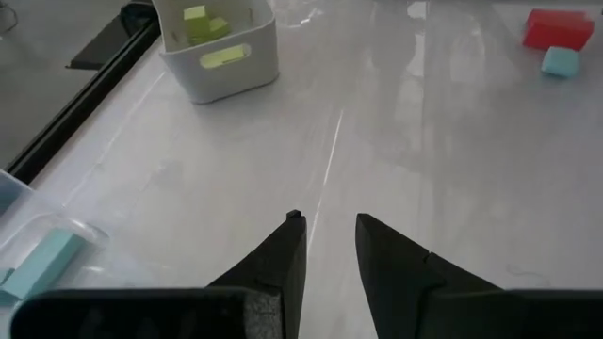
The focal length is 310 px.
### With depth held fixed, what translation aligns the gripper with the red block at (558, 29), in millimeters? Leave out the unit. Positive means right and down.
(+292, -93)

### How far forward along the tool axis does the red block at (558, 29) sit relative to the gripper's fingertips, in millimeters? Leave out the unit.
302

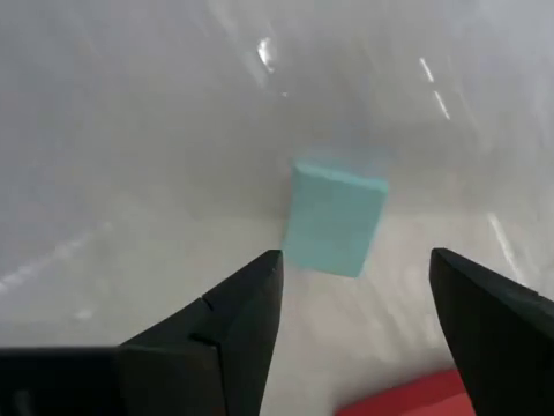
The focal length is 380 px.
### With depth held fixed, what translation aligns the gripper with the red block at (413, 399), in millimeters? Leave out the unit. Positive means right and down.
(+24, +71)

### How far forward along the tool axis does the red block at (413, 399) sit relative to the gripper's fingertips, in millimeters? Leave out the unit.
18

